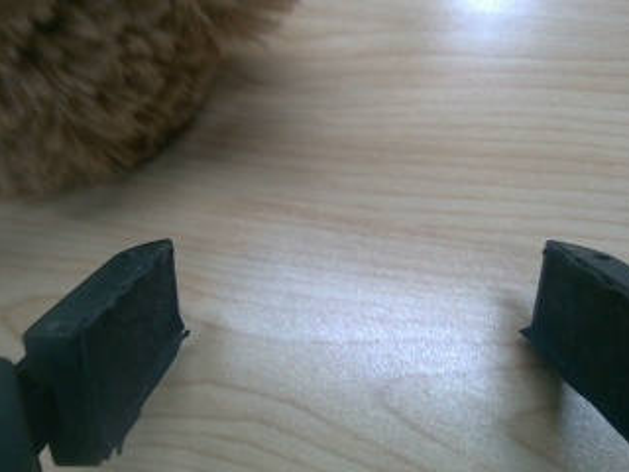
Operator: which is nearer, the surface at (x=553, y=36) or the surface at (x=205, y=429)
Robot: The surface at (x=205, y=429).
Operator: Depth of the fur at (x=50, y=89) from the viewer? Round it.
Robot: 10 cm.
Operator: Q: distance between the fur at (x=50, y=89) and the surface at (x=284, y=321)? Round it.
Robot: 8 cm.
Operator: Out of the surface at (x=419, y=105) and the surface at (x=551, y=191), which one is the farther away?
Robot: The surface at (x=419, y=105).
